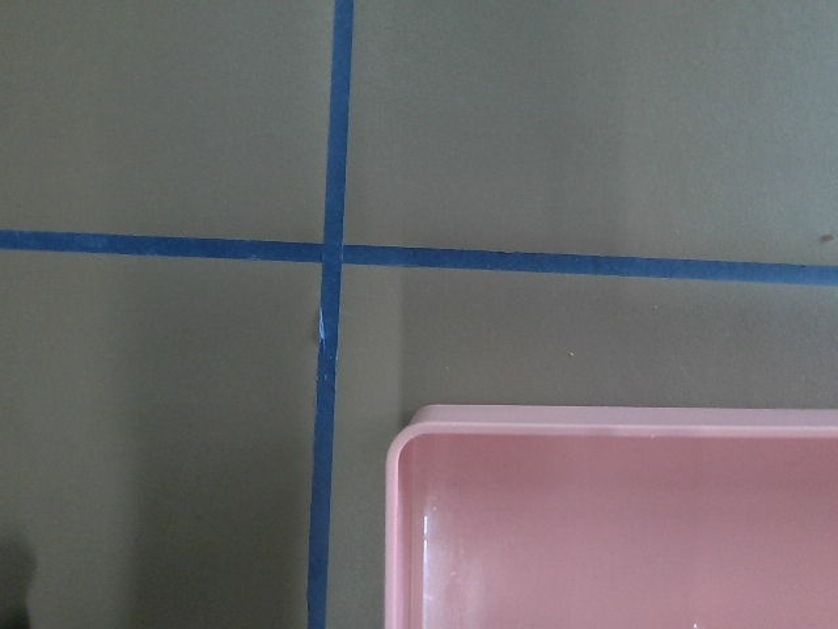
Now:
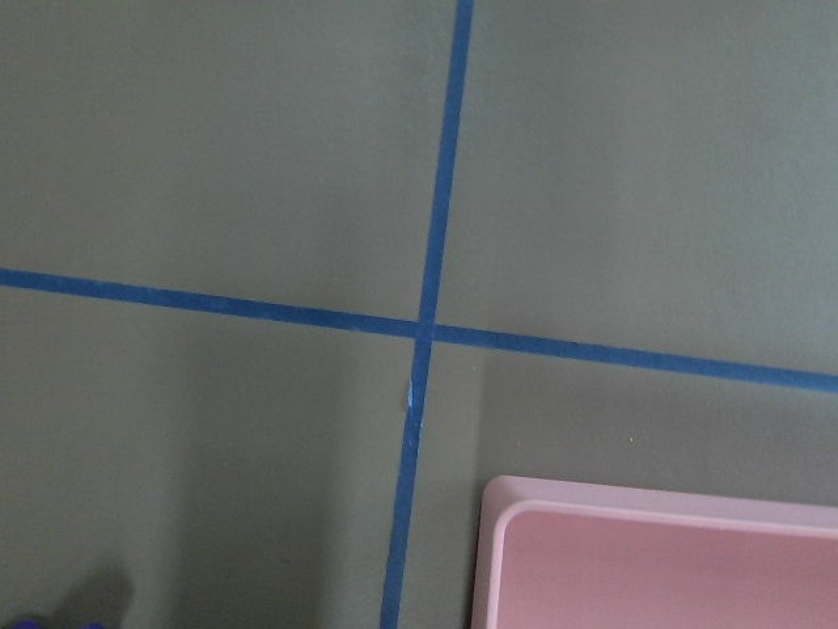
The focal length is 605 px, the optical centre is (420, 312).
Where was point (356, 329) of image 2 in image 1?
[255, 257]
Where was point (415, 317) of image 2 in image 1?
[320, 239]
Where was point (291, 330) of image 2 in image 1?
[182, 265]
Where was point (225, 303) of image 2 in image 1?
[105, 240]
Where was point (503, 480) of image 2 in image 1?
[427, 409]
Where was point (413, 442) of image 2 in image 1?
[329, 377]
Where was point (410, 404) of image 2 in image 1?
[322, 336]
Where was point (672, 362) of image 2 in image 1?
[613, 265]
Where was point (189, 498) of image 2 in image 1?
[87, 458]
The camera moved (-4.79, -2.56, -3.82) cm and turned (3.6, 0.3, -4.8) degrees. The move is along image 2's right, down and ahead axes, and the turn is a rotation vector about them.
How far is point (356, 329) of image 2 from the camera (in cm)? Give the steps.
In image 1: (255, 257)
Lens distortion: small
Corrected for the turn = (255, 257) rotated by (-3.6, -0.3, 4.8) degrees = (256, 281)
Parallax in x = 256 − 356 = -100 px
Pixels from centre = 256 − 420 = -164 px
Depth = (focal length × move right − pixels from centre × move ahead) ÷ parallax = (605 × (-4.79) − (-164) × (-3.82)) ÷ (-100) = (-2897.95 − 626.48) ÷ (-100) = -3524.43 ÷ (-100) = 35.2 cm
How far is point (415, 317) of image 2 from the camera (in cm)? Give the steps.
In image 1: (320, 239)
Lens distortion: small
Corrected for the turn = (320, 239) rotated by (-3.6, -0.3, 4.8) degrees = (322, 269)
Parallax in x = 322 − 415 = -93 px
Pixels from centre = 322 − 420 = -98 px
Depth = (focal length × move right − pixels from centre × move ahead) ÷ parallax = (605 × (-4.79) − (-98) × (-3.82)) ÷ (-93) = (-2897.95 − 374.36) ÷ (-93) = -3272.31 ÷ (-93) = 35.2 cm
